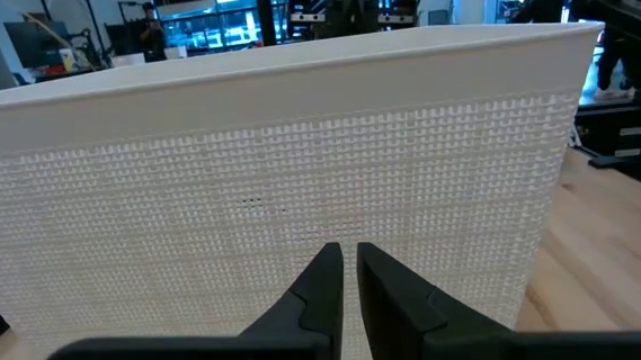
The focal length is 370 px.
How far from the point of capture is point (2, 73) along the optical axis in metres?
3.499

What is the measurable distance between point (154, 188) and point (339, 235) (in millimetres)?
100

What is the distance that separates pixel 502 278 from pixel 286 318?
0.195 metres

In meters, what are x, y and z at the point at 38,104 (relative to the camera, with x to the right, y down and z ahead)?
(-0.130, -0.035, 0.165)

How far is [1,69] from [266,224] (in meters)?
4.648

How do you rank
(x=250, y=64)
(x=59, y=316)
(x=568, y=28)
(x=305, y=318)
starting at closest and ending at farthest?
(x=305, y=318) < (x=568, y=28) < (x=59, y=316) < (x=250, y=64)

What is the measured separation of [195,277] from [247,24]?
4573mm

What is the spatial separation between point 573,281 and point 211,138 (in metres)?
0.344

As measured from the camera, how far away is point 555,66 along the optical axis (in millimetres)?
163

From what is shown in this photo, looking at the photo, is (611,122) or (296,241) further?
(611,122)

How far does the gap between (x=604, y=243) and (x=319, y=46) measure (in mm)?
369

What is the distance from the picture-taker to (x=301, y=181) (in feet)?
0.608

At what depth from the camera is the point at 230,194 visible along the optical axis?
18.7cm

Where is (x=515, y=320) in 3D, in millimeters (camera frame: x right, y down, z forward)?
(124, 90, 232)

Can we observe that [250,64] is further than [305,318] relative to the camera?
Yes

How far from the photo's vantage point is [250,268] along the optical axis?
209mm

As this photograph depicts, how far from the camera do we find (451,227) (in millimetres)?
200

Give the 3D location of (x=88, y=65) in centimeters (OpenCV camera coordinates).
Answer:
(-204.4, -100.6, 316.4)

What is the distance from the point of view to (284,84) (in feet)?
0.536

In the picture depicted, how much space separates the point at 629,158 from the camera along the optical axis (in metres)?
0.745

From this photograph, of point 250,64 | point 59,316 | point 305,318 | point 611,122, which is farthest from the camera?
point 611,122

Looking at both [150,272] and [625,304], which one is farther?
[625,304]

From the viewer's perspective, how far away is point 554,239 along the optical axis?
39.6 cm
